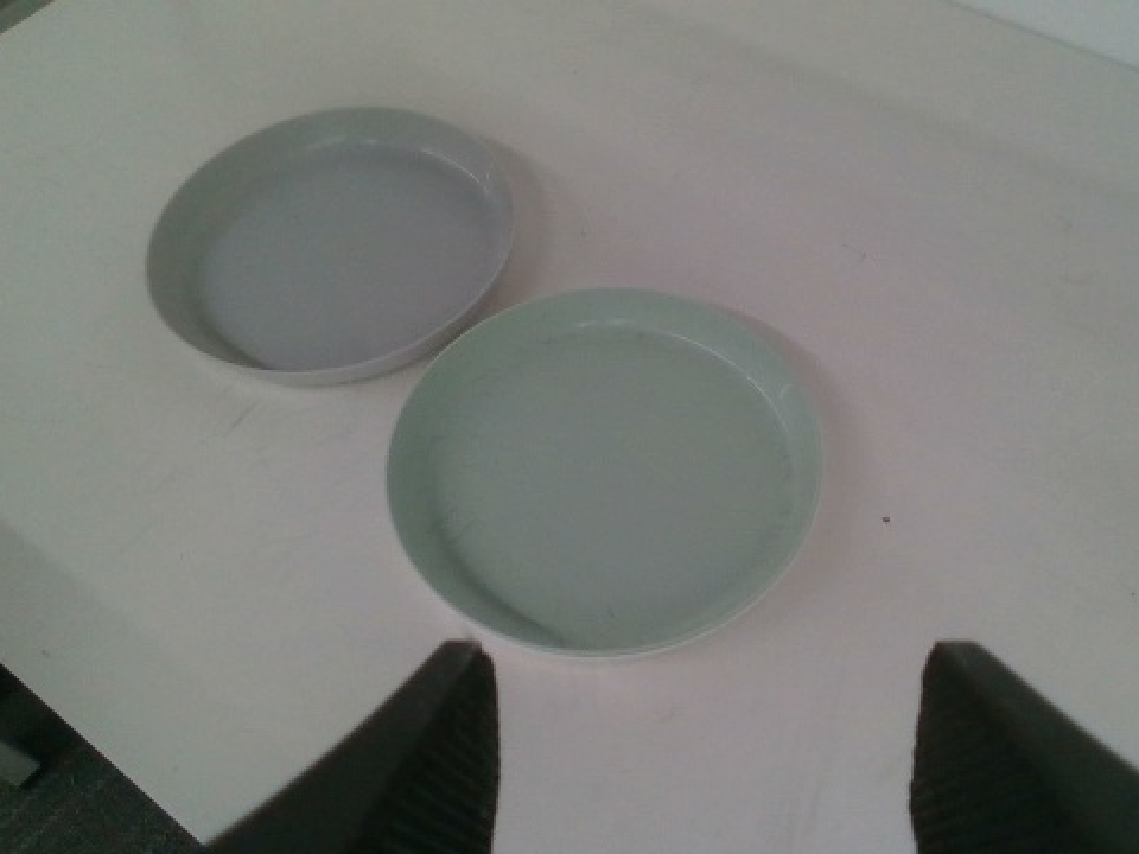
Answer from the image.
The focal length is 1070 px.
[request] narrower than 4 in, the mint green bowl at (603, 466)? Answer yes or no.
[reply] No
[request] Which of the two, the mint green bowl at (603, 466) or the grey bowl at (333, 238), is further from the camera?
[reply] The grey bowl
